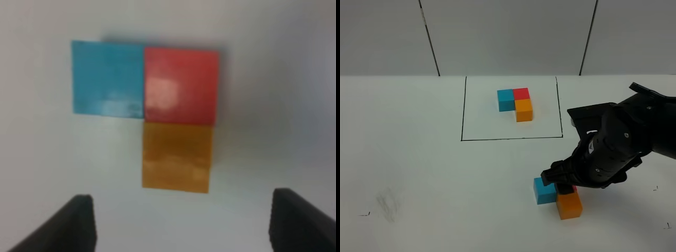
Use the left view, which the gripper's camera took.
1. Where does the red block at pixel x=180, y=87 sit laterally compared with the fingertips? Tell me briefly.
Roughly 0.6 centimetres right for the red block at pixel x=180, y=87.
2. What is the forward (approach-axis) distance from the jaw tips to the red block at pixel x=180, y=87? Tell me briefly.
Estimated 7.2 centimetres.
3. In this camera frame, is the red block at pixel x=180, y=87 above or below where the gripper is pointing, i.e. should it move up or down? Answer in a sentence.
Move the hand up.
